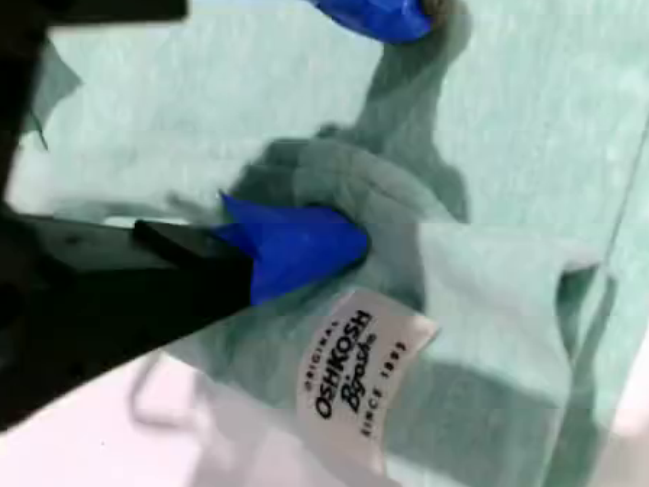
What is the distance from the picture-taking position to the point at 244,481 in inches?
5.23

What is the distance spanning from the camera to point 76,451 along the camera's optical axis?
17.5cm

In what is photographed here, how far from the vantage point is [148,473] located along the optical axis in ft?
0.506

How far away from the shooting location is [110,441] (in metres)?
0.165

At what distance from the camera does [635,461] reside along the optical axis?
8.1 centimetres

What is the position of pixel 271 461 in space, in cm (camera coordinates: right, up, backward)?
(-1.0, -4.8, -12.8)

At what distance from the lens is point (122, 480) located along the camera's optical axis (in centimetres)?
16.1

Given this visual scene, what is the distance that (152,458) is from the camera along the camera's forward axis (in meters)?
0.154

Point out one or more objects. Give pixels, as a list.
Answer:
- neck label [357, 358]

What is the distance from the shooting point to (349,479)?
0.115m
